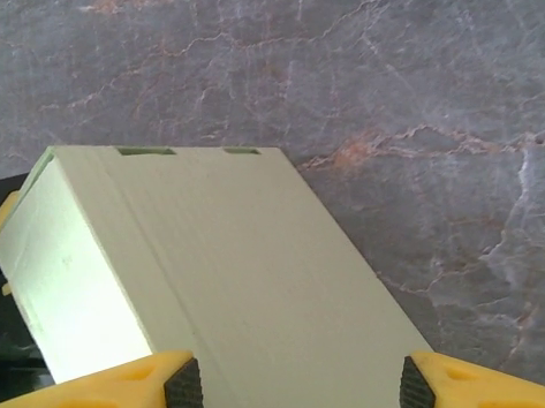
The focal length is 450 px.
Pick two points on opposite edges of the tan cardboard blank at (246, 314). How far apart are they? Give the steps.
Actual span ≈ 12.4 cm
Opposite edges: (23, 312), (406, 317)
Span in pixels = √((406 - 23)² + (317 - 312)²) = 383 px
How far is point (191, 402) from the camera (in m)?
0.09
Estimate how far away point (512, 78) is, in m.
0.15
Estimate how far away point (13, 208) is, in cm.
11.8
